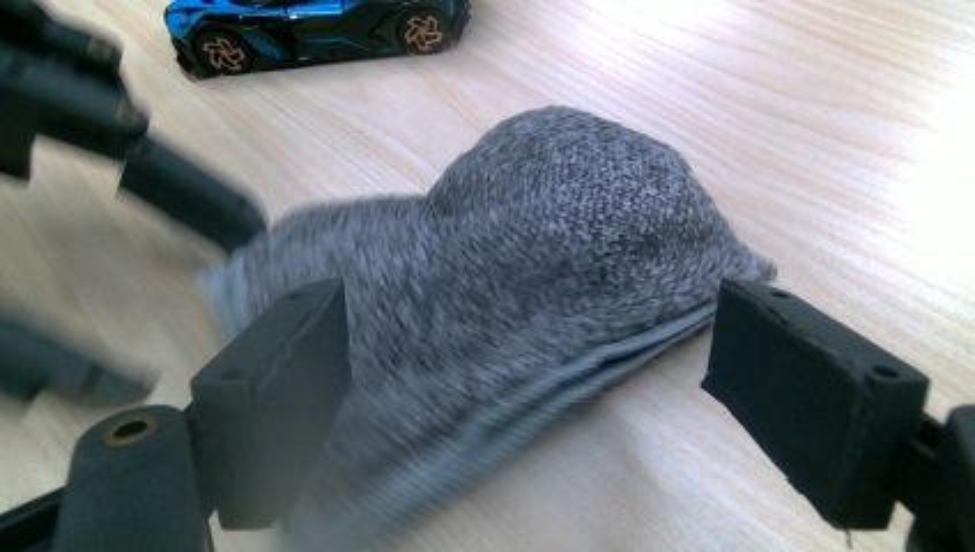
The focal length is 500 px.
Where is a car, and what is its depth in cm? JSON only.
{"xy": [238, 37], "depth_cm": 21.6}
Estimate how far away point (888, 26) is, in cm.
22.7
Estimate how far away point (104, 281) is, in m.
0.174
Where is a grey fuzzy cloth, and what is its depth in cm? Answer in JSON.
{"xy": [532, 274], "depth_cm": 14.1}
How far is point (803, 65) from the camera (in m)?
0.215
